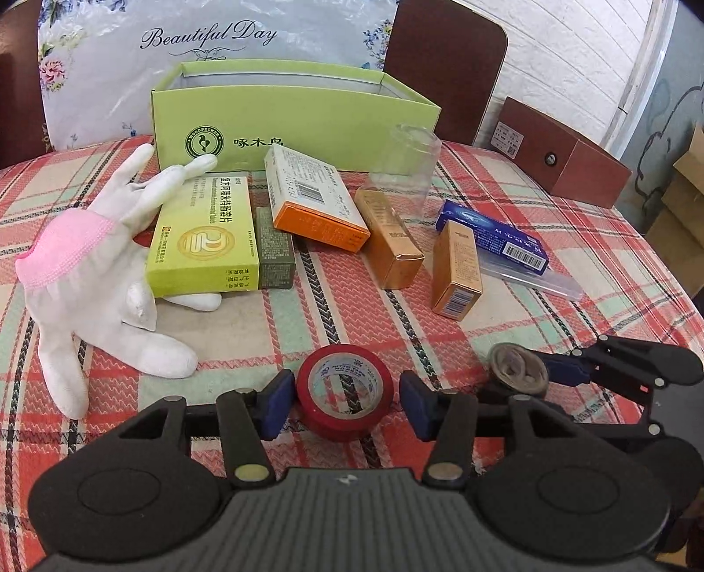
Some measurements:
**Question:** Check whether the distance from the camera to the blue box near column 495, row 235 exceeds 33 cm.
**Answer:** No

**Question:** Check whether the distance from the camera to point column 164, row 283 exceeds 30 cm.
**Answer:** No

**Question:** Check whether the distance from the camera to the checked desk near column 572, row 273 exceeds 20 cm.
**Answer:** Yes

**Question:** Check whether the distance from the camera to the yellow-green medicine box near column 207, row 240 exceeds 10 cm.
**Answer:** Yes

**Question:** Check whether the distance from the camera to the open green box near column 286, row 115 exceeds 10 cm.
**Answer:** Yes

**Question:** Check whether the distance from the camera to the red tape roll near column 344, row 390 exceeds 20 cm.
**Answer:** No

